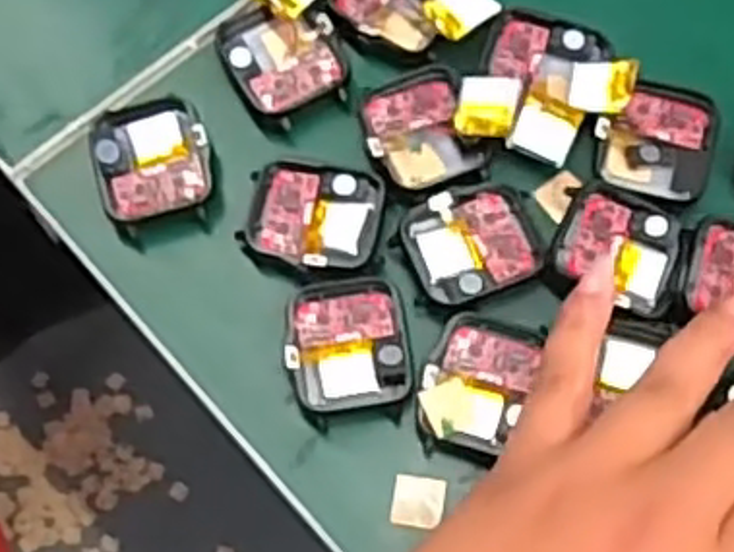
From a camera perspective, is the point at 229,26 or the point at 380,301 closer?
the point at 380,301

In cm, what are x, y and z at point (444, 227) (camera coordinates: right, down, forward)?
(2.6, -1.6, 38.1)

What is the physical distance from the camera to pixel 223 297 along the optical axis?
0.385 meters

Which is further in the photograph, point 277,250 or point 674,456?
point 277,250

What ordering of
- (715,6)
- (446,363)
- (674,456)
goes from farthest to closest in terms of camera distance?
(715,6) → (446,363) → (674,456)

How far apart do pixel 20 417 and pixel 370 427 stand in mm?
827

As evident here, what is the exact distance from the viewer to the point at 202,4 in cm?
43.0

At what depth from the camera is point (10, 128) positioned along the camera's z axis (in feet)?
1.339

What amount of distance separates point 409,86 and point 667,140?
89mm

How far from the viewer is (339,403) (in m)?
0.362

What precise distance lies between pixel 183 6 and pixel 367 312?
0.463 feet

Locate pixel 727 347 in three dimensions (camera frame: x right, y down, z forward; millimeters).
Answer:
(107, 21, 340)

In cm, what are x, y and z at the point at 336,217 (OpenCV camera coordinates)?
(-1.0, -1.9, 38.2)

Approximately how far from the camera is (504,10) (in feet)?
1.318

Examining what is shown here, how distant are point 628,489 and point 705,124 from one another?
0.146 metres

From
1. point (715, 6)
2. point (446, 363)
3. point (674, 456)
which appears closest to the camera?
point (674, 456)

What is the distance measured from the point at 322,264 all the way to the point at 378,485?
0.073 metres

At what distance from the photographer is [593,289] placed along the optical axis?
343 mm

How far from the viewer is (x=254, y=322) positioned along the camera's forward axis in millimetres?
382

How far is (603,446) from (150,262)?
0.534 feet

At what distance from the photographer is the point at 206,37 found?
1.365 feet

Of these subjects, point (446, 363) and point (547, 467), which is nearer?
point (547, 467)

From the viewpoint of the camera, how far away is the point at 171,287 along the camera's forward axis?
15.21 inches
